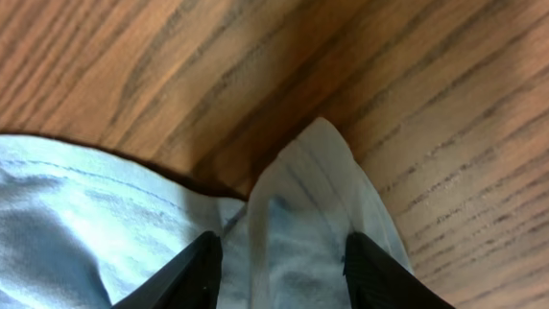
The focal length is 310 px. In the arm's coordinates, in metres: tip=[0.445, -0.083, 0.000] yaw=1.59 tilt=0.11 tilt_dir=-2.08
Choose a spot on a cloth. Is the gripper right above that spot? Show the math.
Cloth: pixel (87, 221)
Going straight down, the gripper lands at: (282, 243)
Gap right in the image ≈ -0.066 m
Gap up in the image ≈ 0.002 m
Image right, in the arm's axes = (cos(yaw), sin(yaw)) = (cos(1.59), sin(1.59)) = (-0.019, 1.000)
Image up, in the arm's axes = (-sin(yaw), cos(yaw)) = (-1.000, -0.019)
Move = gap right × image right + gap up × image up = -0.066 × (-0.019, 1.000) + 0.002 × (-1.000, -0.019) = (-0.001, -0.066) m
Goal = tip + move = (0.445, -0.083) + (-0.001, -0.066) = (0.444, -0.149) m
Length of the move = √((-0.001)² + (-0.066)²) = 0.066 m
Lined up (within 0.02 m)? 0.066 ≥ 0.02, so no
